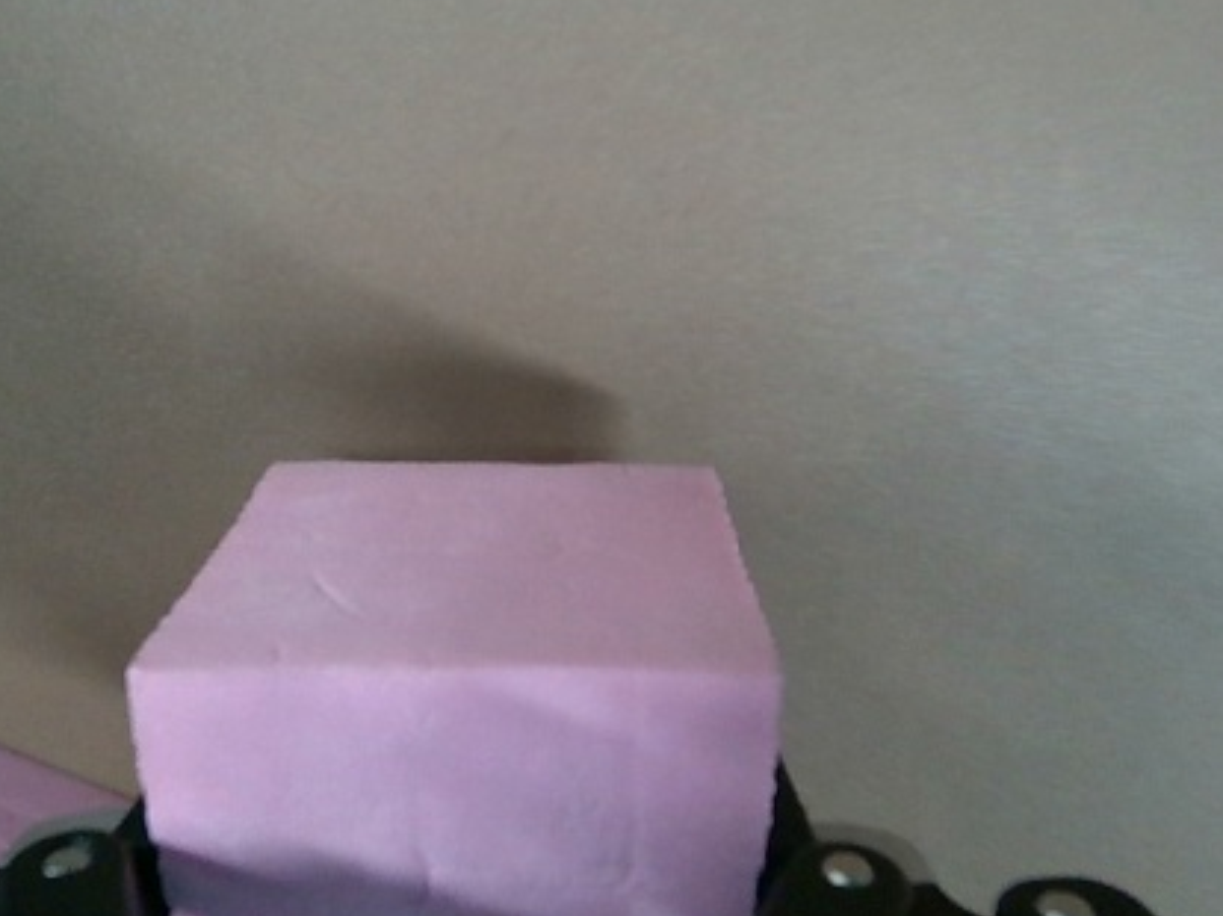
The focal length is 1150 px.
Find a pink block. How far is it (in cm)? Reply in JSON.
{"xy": [453, 710], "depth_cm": 11.3}
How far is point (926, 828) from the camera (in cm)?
20.6
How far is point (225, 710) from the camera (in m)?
0.113
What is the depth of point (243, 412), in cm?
18.4
